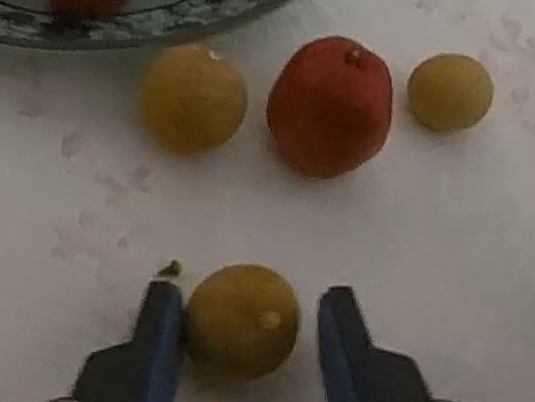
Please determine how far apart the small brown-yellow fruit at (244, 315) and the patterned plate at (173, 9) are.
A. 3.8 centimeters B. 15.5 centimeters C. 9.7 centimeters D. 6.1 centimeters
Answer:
C
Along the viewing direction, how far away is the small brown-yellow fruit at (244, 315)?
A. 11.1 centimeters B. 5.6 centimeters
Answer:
A
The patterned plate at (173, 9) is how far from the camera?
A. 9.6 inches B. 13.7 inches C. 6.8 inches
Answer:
C
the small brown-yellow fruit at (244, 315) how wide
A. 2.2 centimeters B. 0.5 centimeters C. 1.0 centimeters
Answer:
A
